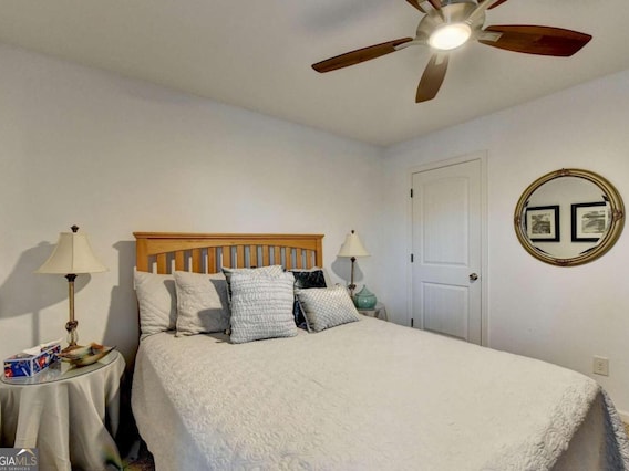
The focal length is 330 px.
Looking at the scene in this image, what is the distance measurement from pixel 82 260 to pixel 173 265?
0.66 metres

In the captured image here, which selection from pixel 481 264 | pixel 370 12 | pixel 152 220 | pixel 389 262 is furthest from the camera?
pixel 389 262

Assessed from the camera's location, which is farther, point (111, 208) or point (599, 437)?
point (111, 208)

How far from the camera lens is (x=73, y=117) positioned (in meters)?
2.16

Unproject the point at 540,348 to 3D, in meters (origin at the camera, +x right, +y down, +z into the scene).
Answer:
(1.81, 0.90, 2.58)

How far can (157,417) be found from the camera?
57.2 inches

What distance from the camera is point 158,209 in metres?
2.43

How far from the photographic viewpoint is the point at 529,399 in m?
1.20

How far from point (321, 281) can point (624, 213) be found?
216cm

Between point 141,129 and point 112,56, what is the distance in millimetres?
469

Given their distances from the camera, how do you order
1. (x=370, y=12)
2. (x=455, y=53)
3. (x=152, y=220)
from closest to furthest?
(x=370, y=12) < (x=455, y=53) < (x=152, y=220)

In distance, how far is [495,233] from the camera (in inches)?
113

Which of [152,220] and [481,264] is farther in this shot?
[481,264]

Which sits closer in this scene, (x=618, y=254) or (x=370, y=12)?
(x=370, y=12)

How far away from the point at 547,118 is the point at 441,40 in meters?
1.74

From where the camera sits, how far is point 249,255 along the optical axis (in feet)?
9.18

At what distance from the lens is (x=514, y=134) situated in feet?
9.01

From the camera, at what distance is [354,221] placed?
11.9 feet

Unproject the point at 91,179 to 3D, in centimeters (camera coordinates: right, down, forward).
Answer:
(-145, -37, 220)

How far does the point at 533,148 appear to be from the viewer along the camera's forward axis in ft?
8.65

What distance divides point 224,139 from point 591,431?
2846mm

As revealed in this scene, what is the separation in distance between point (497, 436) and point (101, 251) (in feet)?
7.76

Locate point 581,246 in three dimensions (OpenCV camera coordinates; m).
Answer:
(1.98, 0.08, 2.39)
